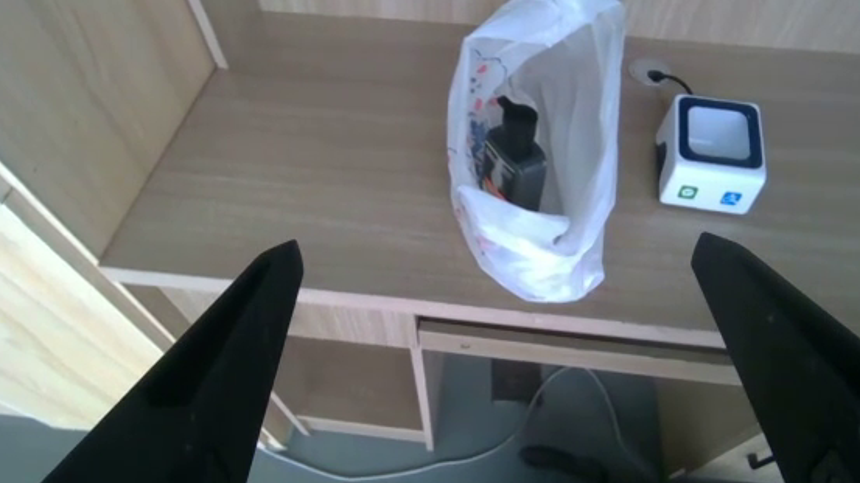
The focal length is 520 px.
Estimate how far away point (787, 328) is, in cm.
9.6
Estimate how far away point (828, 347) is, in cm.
9.1
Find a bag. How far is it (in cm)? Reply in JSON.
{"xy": [538, 58], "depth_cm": 62.9}
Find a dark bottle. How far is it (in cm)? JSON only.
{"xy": [512, 173], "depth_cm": 47.9}
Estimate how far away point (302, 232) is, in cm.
55.1
